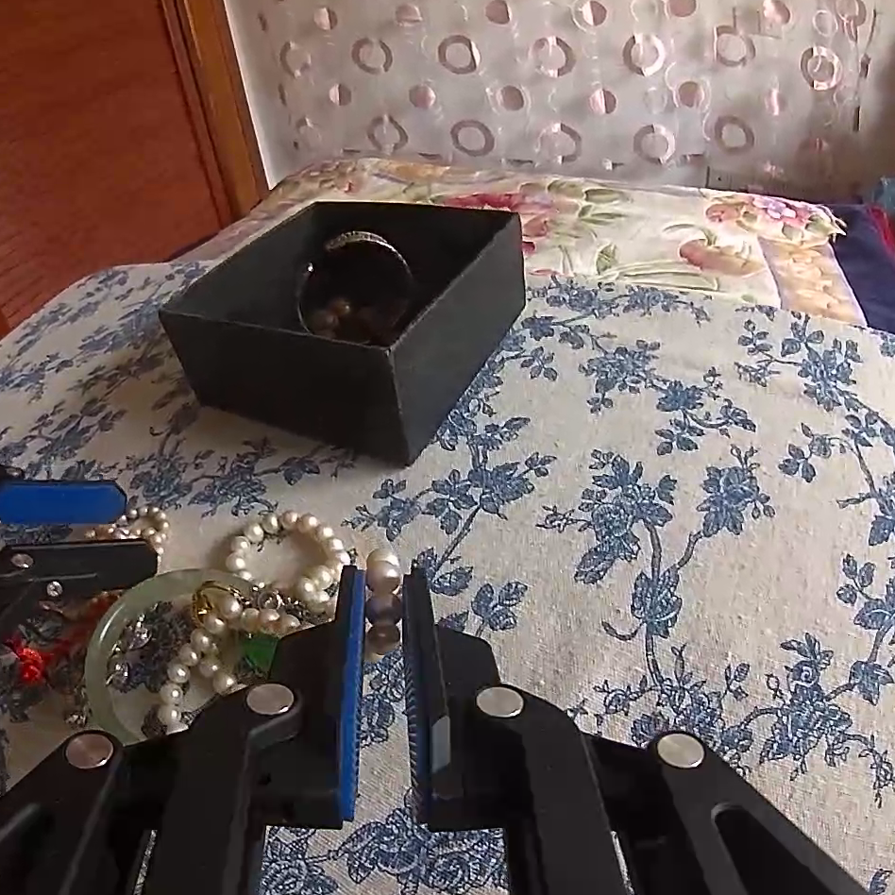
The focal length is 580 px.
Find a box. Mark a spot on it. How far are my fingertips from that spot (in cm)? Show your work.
Where the fingertips would meet: at (388, 603), depth ≈ 12.9 cm
Box: at (246, 354), depth ≈ 23.1 cm
Forward = object depth - fingertip depth = 23.1 - 12.9 = 10.2 cm
Right of the fingertips ≈ -5.7 cm
Down from the fingertips ≈ -7.3 cm
Straight-line distance = sqrt(forward^2 + right^2 + down^2) = sqrt(10.2^2 + (-5.7)^2 + (-7.3)^2) = 13.8 cm
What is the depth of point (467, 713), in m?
0.077
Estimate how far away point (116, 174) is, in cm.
101.3
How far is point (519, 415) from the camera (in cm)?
23.8
